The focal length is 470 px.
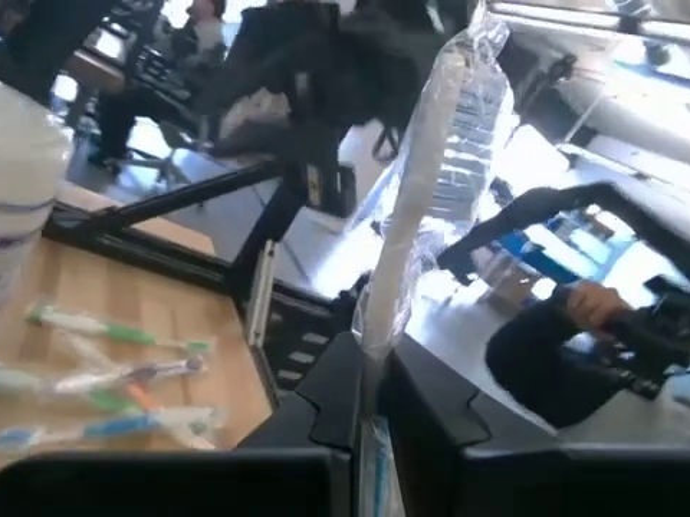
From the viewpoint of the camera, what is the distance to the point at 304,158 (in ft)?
0.960

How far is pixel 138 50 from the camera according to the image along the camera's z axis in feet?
6.092

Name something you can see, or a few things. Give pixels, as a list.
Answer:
- crinkly clear plastic bag (433, 187)

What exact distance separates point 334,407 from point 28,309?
47.2 centimetres

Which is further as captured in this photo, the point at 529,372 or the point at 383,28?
the point at 529,372

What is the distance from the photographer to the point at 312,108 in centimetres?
28.1

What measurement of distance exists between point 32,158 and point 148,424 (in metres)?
0.247

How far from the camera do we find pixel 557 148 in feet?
16.854

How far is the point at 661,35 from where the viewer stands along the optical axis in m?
3.348

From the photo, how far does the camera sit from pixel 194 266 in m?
0.664

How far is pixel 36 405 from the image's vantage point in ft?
1.148

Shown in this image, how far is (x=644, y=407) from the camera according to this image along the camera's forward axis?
79.0 cm

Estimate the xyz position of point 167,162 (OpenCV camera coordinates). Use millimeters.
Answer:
(-1185, -637, 3072)

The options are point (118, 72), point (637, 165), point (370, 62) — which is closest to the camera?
point (370, 62)

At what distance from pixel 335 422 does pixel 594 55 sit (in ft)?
17.021

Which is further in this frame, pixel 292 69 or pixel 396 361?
pixel 292 69

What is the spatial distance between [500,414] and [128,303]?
1.769ft

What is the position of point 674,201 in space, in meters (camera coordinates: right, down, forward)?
(3.242, -0.557, 4.632)
